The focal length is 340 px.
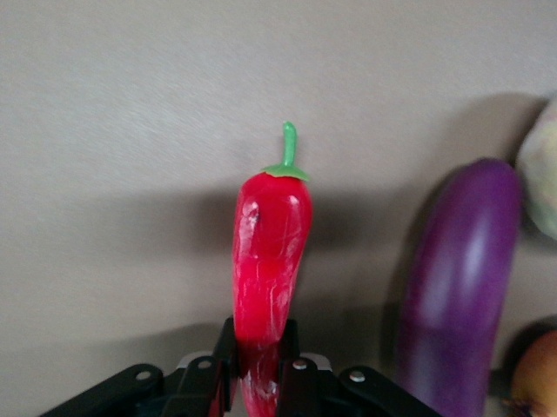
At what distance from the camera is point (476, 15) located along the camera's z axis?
0.497 feet

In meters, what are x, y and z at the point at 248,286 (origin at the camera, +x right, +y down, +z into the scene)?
(-0.012, 0.028, 0.126)

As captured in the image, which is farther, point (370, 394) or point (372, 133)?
point (372, 133)

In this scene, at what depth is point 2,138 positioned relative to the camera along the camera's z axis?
135 millimetres

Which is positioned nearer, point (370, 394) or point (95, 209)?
point (370, 394)

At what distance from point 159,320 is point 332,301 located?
0.264 feet

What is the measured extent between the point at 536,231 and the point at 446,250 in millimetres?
74

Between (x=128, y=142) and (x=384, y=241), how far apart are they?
0.123m

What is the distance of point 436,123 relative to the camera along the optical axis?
15.6 cm

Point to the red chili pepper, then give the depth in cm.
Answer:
[268, 252], 12.3 cm

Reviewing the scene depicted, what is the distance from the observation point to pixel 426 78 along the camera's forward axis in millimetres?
153

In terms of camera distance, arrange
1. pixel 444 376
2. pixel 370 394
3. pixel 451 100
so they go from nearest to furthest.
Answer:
pixel 370 394
pixel 444 376
pixel 451 100

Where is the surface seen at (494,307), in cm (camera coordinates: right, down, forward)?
(8.4, 3.8, 13.1)

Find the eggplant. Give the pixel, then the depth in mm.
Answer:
(457, 278), 130 mm

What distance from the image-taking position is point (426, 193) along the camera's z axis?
160mm

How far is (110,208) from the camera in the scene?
5.66 inches

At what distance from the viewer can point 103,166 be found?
0.141 m

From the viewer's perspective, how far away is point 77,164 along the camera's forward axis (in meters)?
0.140

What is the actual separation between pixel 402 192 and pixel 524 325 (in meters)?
0.101
